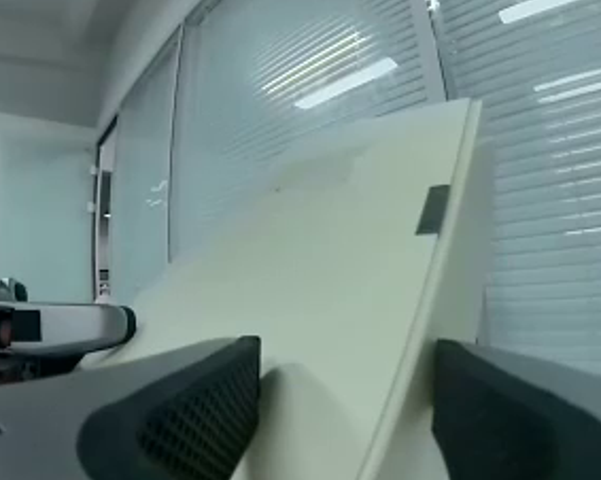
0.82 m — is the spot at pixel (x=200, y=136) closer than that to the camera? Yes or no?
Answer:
no
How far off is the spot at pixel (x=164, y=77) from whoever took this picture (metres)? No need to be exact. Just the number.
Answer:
1.41
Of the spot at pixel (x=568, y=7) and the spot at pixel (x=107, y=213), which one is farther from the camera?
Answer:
spot at pixel (x=107, y=213)
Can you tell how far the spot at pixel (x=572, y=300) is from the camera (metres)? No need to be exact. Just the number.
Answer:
0.34
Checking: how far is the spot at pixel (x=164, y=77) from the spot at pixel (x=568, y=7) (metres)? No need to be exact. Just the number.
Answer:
1.62
